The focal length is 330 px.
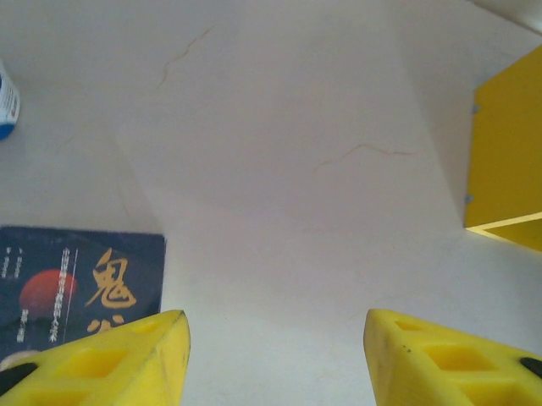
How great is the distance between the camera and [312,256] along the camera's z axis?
12.90 inches

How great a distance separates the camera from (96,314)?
255 mm

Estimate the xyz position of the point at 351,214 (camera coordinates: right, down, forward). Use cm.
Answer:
(8.4, 1.2, 35.0)

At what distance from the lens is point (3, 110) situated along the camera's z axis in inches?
10.37

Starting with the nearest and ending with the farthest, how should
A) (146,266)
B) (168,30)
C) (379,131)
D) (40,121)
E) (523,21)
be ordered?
(146,266)
(40,121)
(168,30)
(379,131)
(523,21)

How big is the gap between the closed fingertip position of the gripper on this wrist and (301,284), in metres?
0.231

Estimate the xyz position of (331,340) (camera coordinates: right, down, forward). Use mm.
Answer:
(56, 130, 312)

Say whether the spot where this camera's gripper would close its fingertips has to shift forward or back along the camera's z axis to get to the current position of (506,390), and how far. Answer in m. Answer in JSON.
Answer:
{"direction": "back", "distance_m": 0.036}

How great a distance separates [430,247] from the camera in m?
0.364

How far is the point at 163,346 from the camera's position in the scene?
2.96 inches

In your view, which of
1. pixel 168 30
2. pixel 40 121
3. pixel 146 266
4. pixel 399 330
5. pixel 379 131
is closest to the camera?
pixel 399 330

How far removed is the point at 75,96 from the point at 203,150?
12.8 cm

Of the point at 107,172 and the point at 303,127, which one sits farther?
the point at 303,127

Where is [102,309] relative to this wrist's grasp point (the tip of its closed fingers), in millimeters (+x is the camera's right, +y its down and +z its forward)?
(-132, 49, 163)

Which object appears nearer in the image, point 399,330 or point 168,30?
point 399,330

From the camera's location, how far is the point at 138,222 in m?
0.295

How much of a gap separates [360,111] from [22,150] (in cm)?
34.0

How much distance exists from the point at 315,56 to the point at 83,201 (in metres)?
0.293

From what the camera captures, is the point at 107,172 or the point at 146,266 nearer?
the point at 146,266

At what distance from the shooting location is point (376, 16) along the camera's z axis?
431 mm

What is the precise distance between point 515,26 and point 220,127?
0.485 m

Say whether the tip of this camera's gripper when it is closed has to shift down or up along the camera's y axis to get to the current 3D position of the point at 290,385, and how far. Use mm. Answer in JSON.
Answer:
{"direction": "down", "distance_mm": 127}

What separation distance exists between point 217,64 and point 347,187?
0.191m

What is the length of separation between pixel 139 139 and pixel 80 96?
0.222ft

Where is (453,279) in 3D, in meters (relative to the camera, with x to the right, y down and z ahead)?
(0.199, 0.084, 0.362)

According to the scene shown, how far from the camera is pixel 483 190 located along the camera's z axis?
37.1 centimetres

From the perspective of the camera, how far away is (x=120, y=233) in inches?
10.57
